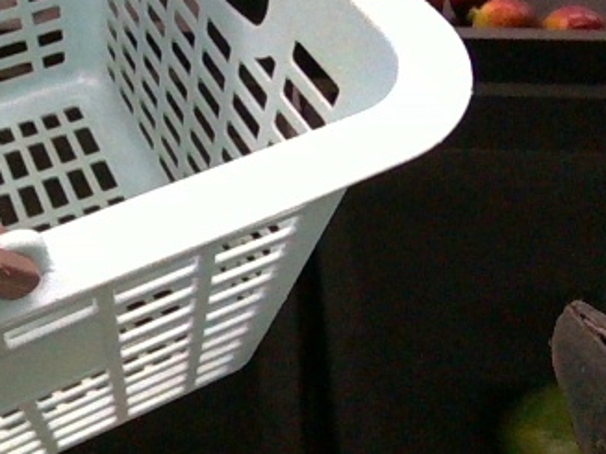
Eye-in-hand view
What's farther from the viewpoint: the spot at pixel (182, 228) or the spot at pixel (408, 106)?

spot at pixel (408, 106)

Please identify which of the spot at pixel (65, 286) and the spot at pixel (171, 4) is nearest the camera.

spot at pixel (65, 286)

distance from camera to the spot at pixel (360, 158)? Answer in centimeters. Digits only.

16.7

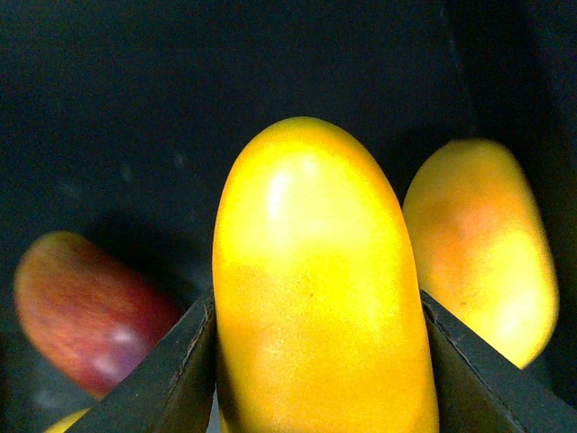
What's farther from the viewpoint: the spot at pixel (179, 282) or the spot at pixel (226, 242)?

spot at pixel (179, 282)

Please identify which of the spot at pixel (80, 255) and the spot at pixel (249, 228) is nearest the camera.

spot at pixel (249, 228)

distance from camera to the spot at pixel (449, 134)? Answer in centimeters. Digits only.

24.1

